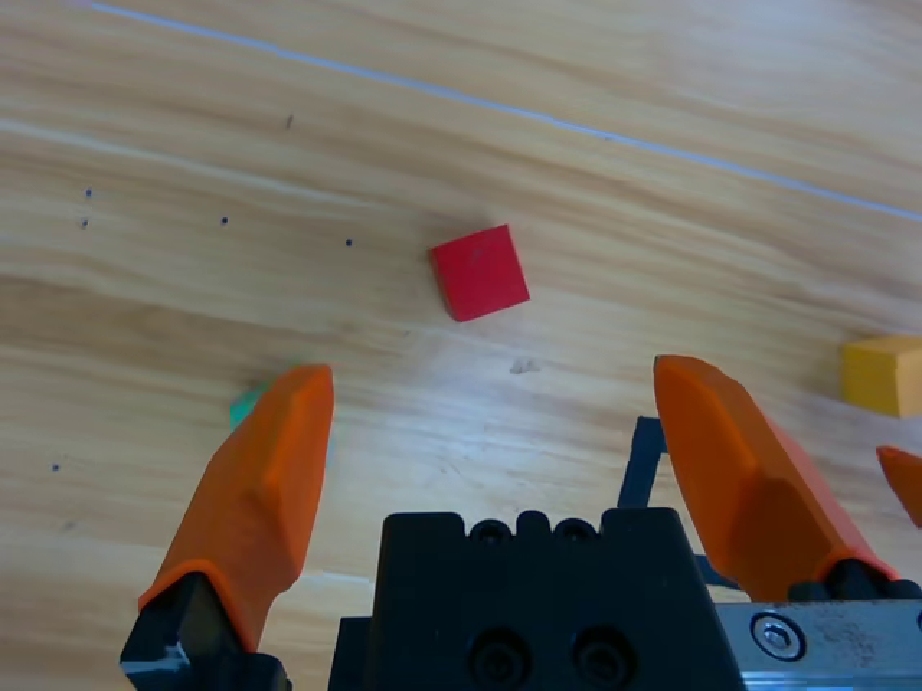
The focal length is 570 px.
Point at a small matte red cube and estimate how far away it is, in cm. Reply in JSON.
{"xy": [479, 272], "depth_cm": 28.1}
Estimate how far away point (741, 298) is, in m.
0.341
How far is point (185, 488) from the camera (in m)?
0.324
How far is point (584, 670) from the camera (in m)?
0.061
